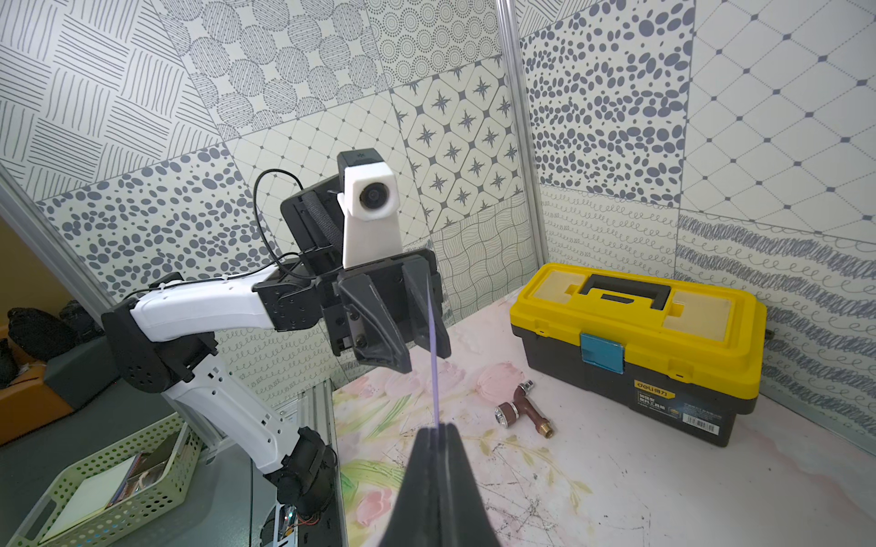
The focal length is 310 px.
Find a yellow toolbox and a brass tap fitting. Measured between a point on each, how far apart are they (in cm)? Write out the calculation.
Yellow toolbox: at (635, 331), depth ≈ 46.8 cm
Brass tap fitting: at (521, 413), depth ≈ 60.0 cm
Offset in the image plane ≈ 22.2 cm
Depth offset = 60.0 - 46.8 = 13.2 cm
Distance = sqrt(offset in the image plane^2 + depth offset^2) = sqrt(22.2^2 + 13.2^2) = 25.8 cm
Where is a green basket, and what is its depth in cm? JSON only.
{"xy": [94, 488], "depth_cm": 70.3}
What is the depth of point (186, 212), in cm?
62.7
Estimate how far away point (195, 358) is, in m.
0.438
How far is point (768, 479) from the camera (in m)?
0.424
